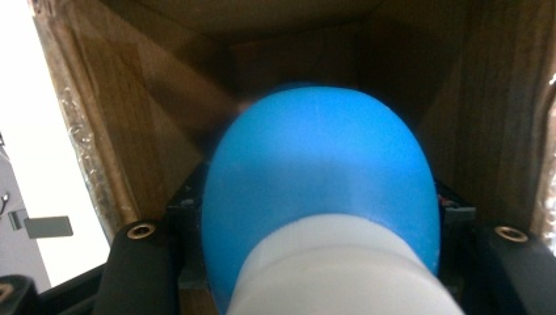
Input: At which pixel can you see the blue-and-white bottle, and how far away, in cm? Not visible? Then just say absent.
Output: (319,197), 6.6 centimeters
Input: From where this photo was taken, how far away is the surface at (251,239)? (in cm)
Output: ~6.8 centimeters
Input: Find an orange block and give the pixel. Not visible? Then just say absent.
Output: absent
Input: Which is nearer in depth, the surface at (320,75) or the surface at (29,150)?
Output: the surface at (320,75)
